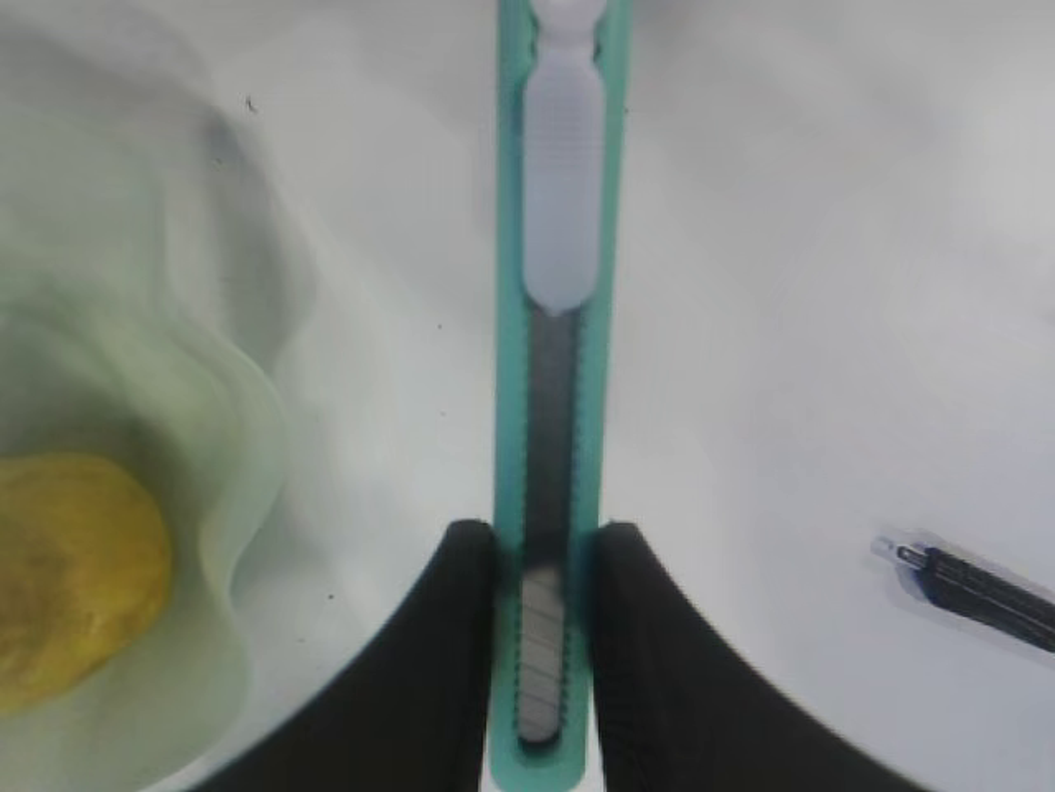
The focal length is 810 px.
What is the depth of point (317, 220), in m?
0.249
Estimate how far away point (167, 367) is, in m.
0.249
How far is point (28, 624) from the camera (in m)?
0.193
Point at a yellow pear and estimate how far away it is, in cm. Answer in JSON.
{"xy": [66, 571], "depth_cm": 20.4}
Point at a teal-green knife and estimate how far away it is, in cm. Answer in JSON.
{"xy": [562, 248], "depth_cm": 9.5}
